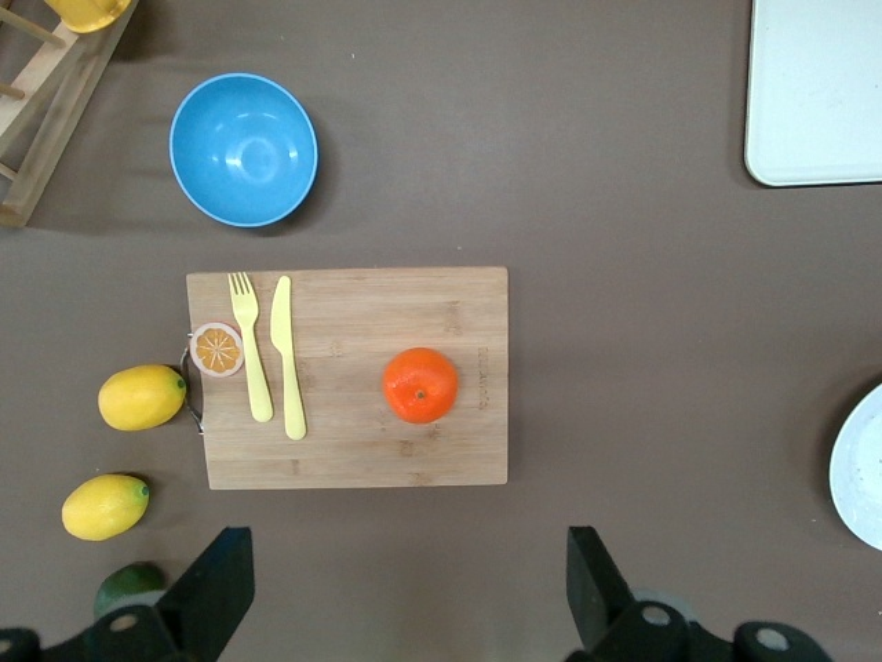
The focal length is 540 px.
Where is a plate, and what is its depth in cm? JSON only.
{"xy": [856, 462], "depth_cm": 58.7}
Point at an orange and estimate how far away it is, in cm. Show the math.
Pixel: (421, 382)
Edge pixels: (420, 348), (420, 422)
Size in pixels = 422 - 348 = 74 px
Physical size: about 7.3 cm
Distance from the camera = focal length * physical size / size in pixels = 540 * 7.3 / 74 = 53.3 cm
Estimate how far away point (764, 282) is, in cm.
56.6
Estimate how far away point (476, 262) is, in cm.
55.9
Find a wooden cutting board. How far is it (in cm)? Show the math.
Pixel: (356, 316)
Edge pixels: (201, 381), (506, 375)
Size in pixels = sqrt((506 - 201)^2 + (381 - 375)^2) = 305 px
Physical size: about 32.2 cm
Distance from the camera = focal length * physical size / size in pixels = 540 * 32.2 / 305 = 57.0 cm
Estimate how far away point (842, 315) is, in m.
0.573
